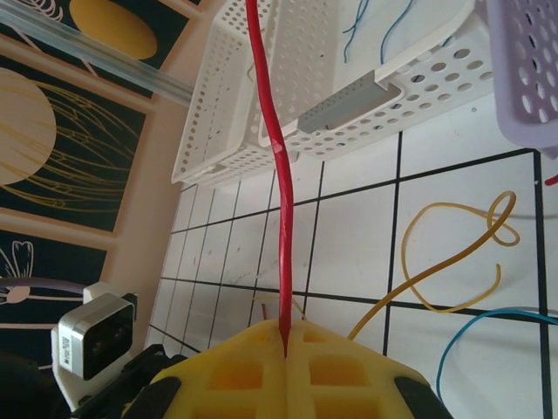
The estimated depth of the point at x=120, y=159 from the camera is thirty-two inches.
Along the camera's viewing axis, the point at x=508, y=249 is eight inches out.
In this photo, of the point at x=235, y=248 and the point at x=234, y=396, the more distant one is the point at x=235, y=248.
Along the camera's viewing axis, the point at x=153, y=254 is thirty-two inches out.
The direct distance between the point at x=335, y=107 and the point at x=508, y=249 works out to six inches.
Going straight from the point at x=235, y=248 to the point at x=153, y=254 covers sixteen inches.
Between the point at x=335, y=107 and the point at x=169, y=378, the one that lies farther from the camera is the point at x=335, y=107.
